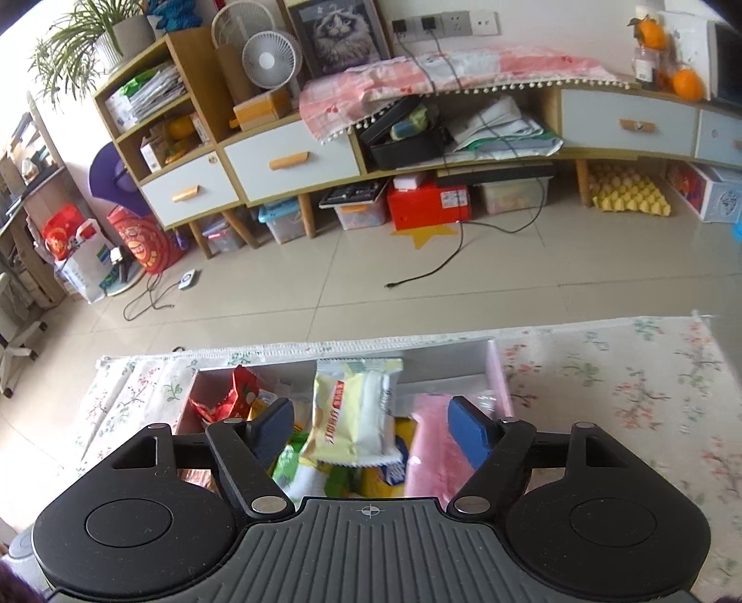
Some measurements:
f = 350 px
<question>Depth to the pale yellow pack, please.</question>
<answer>8.3 inches.</answer>
<question>Looking at the picture, what's the actual width of the pale yellow pack?</question>
<answer>2.1 inches.</answer>
